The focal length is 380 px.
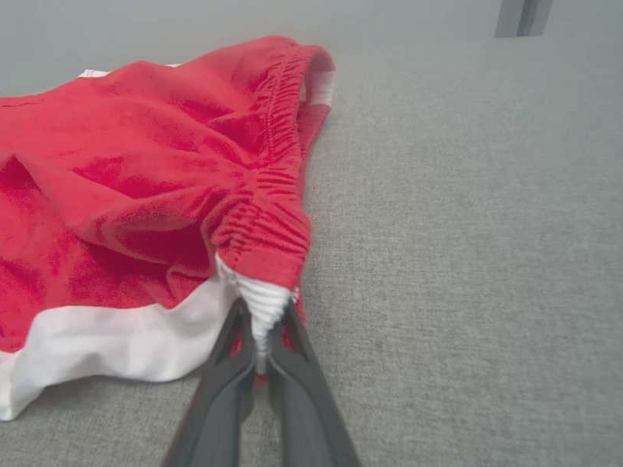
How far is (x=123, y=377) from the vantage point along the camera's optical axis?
0.384 feet

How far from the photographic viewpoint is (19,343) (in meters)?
0.130

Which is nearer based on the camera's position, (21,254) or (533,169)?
(21,254)

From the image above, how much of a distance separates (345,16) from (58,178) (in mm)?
597

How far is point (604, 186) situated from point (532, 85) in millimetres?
104

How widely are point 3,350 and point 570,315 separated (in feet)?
0.666

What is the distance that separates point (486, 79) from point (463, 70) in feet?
0.070

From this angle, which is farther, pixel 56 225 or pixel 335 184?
pixel 335 184

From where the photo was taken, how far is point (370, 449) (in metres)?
0.106

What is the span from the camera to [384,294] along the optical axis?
0.462ft

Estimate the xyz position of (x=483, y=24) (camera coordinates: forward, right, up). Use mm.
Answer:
(629, 253, 311)

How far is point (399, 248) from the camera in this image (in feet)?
0.512

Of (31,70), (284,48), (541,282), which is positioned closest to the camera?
(541,282)

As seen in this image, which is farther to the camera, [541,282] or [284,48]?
[284,48]

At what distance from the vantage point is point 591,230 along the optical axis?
0.158 meters

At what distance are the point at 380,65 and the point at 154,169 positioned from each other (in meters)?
0.212

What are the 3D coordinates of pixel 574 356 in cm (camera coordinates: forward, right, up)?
(12.3, 8.0, -3.8)

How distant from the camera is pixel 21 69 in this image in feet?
2.325

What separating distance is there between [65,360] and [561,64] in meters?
0.328

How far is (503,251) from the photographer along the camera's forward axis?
6.00 inches

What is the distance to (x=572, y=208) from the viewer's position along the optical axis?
0.549 ft

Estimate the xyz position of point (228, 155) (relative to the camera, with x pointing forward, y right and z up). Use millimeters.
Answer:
(186, -41, 38)

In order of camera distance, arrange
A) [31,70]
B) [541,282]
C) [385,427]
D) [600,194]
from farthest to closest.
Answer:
[31,70] → [600,194] → [541,282] → [385,427]
